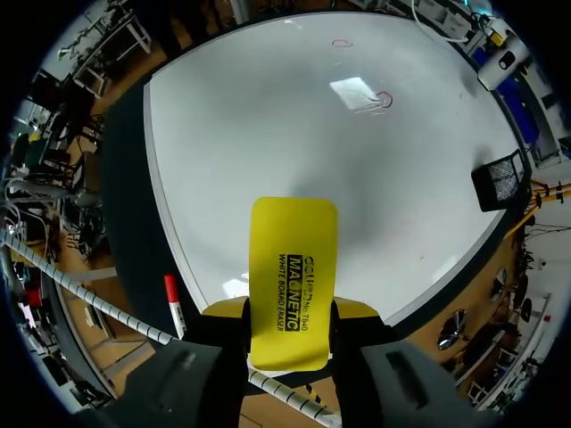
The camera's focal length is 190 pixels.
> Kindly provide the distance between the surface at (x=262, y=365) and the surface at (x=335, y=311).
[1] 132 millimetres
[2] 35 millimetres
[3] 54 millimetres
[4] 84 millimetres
3
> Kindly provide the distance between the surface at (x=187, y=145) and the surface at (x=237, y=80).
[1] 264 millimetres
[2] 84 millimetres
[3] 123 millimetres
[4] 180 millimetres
3
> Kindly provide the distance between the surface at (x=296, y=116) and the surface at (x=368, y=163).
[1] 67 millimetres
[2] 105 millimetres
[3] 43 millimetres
2
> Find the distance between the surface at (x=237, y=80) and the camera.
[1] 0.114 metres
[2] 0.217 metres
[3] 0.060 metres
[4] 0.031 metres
2
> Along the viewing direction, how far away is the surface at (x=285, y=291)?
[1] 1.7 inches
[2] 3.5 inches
2
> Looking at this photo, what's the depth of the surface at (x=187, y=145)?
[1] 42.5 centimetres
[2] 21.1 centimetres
2
